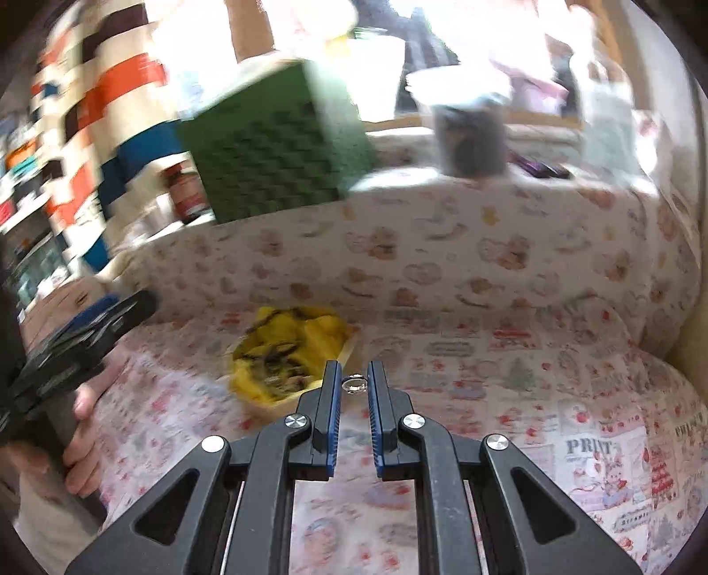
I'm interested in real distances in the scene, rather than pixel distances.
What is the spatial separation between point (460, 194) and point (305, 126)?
0.470 feet

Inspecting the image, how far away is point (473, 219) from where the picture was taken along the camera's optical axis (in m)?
0.219

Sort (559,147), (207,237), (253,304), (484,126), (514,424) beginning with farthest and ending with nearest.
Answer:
(253,304)
(207,237)
(559,147)
(484,126)
(514,424)

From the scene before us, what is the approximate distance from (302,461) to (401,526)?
0.122 m

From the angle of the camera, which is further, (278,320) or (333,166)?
(278,320)

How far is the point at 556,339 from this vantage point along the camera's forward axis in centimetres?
20.8

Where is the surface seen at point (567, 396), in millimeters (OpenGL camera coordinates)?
(173, -80, -159)

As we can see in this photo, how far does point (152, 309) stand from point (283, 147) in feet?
0.550

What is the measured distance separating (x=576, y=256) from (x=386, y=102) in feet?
2.062

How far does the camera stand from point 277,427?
0.074 meters

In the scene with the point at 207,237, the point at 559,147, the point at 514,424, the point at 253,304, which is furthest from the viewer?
the point at 253,304

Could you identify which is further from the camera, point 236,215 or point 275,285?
point 275,285

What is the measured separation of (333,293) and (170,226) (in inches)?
14.43

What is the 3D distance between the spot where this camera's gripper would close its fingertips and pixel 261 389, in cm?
12.2

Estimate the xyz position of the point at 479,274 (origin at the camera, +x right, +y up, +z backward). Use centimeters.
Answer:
(12.5, 2.4, -25.0)

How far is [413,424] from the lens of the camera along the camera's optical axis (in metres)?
0.076

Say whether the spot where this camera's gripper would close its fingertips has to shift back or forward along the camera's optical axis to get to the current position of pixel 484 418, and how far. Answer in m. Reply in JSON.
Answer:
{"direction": "forward", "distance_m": 0.045}

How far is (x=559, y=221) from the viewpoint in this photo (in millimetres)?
186

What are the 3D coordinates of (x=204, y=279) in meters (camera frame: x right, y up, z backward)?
(-0.246, 0.031, -0.397)

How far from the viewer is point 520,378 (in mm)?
190

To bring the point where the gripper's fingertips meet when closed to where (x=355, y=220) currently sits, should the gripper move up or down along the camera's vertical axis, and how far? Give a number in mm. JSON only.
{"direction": "up", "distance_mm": 113}

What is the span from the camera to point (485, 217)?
21.4 centimetres

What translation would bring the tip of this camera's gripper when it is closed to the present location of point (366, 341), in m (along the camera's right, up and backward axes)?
(0.012, -0.007, -0.146)

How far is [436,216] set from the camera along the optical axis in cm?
23.0

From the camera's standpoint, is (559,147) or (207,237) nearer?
(559,147)

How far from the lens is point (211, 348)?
32.8 centimetres

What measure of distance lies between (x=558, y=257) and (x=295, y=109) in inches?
10.71
